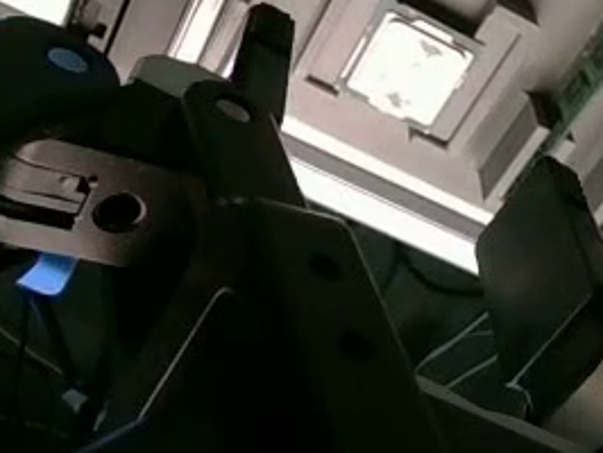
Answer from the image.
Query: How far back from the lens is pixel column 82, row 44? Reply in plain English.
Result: The distance between the lens and pixel column 82, row 44 is 10.9 cm.
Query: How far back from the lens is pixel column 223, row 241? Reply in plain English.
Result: The distance between the lens and pixel column 223, row 241 is 9.4 cm.
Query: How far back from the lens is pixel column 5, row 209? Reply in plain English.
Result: The distance between the lens and pixel column 5, row 209 is 10.3 cm.
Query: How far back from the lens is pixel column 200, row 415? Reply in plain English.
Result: The distance between the lens and pixel column 200, row 415 is 7.9 cm.
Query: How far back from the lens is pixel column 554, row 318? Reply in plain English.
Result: The distance between the lens and pixel column 554, row 318 is 12.5 cm.
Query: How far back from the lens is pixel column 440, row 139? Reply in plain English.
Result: The distance between the lens and pixel column 440, row 139 is 31.4 cm.
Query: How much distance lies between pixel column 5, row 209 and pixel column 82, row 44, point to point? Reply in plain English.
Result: Pixel column 82, row 44 lies at a distance from pixel column 5, row 209 of about 2.2 cm.
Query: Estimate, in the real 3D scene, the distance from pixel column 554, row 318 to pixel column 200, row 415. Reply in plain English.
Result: The segment joining pixel column 554, row 318 and pixel column 200, row 415 has a length of 6.4 cm.
